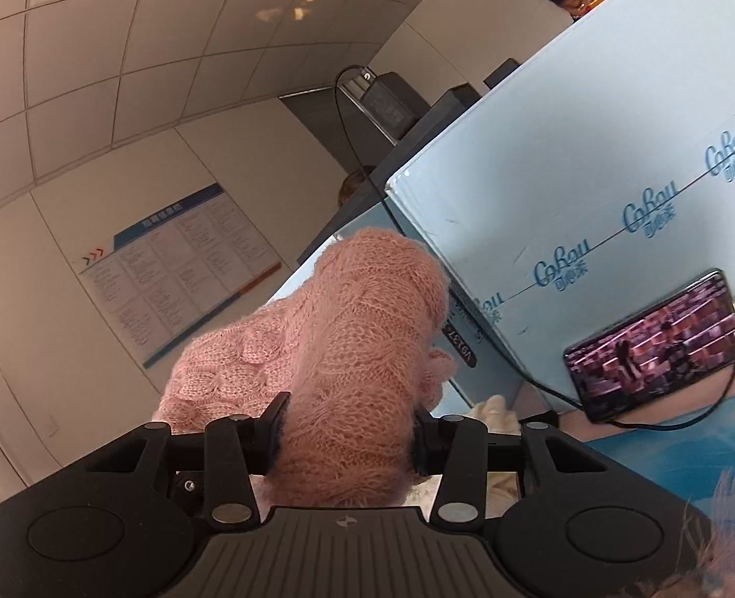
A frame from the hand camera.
distance between the surface at (176, 197) and the surface at (143, 271)	0.6 m
shallower of the surface at (268, 279) and the surface at (143, 271)	the surface at (143, 271)
the surface at (99, 154) observed depth	2.0 m
the surface at (642, 243) depth value	0.2 m
nearer to lens (the surface at (132, 398) / the surface at (458, 61))	the surface at (132, 398)
the surface at (176, 197) depth value	2.3 m
